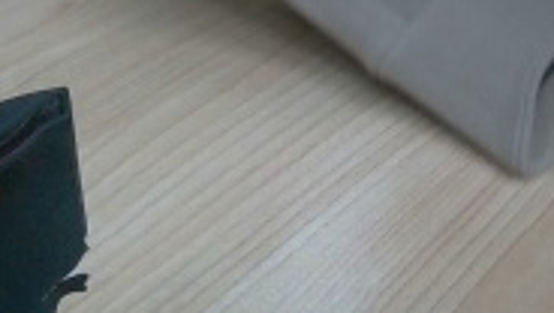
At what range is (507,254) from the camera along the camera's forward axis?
163 mm

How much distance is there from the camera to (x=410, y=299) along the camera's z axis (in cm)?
15.7

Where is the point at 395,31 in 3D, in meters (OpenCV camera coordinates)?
(0.038, -0.040, 0.202)

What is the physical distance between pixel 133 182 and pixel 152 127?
2.6 centimetres

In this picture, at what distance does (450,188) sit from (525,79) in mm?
39

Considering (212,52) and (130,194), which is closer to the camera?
(130,194)

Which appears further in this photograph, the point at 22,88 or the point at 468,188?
the point at 22,88

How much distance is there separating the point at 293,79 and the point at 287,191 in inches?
2.21

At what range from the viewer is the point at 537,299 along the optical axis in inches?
6.02

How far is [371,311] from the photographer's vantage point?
15.5 centimetres

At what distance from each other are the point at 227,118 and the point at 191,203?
39 millimetres

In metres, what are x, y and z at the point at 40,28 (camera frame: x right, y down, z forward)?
(-0.095, -0.053, 0.273)

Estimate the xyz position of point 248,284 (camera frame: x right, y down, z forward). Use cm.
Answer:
(-0.6, 3.1, 16.5)

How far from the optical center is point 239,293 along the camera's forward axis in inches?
6.42

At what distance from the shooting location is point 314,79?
0.229 meters

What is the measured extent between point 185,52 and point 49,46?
0.055 m

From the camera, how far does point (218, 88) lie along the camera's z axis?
0.230 metres

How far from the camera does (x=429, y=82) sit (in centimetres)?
20.2

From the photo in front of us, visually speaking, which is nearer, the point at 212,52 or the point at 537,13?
the point at 537,13

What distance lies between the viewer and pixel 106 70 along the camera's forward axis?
245 millimetres

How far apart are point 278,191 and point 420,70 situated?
5.9 cm
